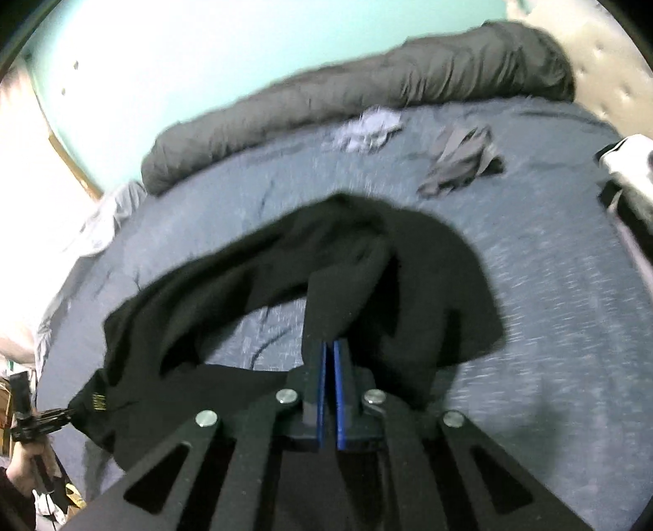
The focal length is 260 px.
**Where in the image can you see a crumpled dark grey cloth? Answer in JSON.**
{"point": [461, 161]}

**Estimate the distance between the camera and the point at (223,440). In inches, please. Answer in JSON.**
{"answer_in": 2.3}

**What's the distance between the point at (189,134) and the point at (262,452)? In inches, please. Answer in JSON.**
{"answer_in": 44.1}

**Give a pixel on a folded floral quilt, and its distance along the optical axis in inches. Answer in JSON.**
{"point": null, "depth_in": null}

